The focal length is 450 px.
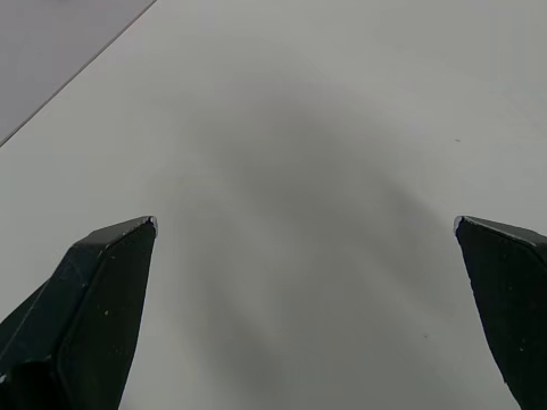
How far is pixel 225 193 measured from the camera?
7.00 inches

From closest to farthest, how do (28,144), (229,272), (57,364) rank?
(57,364) < (229,272) < (28,144)

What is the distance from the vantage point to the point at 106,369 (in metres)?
0.07

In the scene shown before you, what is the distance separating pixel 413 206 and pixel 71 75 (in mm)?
190

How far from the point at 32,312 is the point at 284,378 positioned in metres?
0.10

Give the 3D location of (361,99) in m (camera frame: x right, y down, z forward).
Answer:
(0.034, -0.042, 0.178)

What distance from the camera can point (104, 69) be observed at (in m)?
0.23

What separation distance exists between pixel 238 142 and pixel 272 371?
0.09 m

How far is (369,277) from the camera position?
14.8 cm

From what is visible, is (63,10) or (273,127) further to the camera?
(63,10)

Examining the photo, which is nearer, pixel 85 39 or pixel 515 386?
pixel 515 386

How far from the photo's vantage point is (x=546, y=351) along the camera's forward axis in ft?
0.23

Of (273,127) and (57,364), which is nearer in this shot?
(57,364)

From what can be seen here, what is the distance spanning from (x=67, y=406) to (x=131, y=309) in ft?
0.08

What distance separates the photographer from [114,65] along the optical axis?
0.23 m

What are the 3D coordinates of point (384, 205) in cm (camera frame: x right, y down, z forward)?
(3.9, 0.0, 15.7)

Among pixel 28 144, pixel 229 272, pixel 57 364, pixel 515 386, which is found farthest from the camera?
pixel 28 144

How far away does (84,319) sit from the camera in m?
0.06

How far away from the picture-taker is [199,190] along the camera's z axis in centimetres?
18.2

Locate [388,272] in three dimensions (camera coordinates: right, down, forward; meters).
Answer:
(0.037, 0.022, 0.146)

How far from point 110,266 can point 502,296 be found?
0.235ft

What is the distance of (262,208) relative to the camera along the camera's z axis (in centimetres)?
17.1

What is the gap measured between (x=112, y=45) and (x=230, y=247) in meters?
0.14
